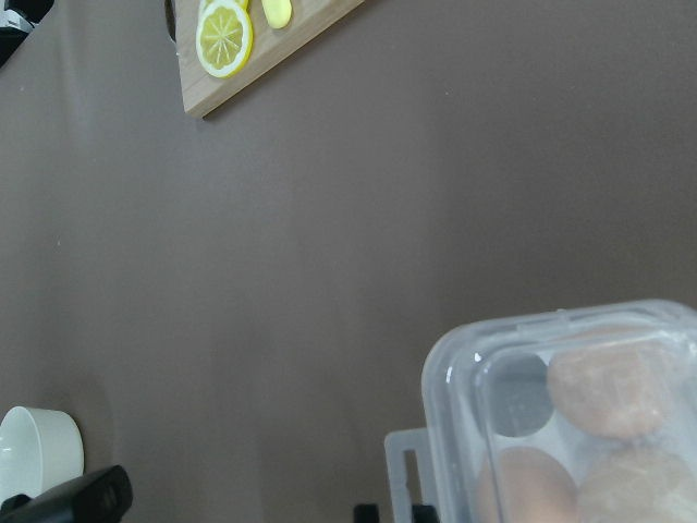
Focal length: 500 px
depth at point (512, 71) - 27.7 centimetres.
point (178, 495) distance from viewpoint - 42.0 centimetres.
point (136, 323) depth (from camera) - 48.2 centimetres.
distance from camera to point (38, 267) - 63.1 centimetres.
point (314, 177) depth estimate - 35.9 centimetres.
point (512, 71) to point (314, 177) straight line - 14.8 centimetres.
